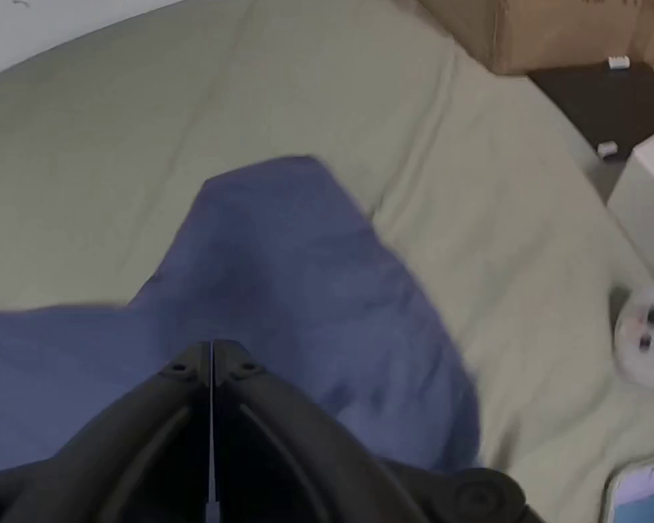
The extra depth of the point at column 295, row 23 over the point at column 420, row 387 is 30.3 cm.
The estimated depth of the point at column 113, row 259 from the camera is 31.4 cm.
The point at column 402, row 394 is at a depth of 24.4 cm.
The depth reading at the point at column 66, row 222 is 34.5 cm.
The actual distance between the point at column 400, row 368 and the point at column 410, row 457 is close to 6.0 cm.
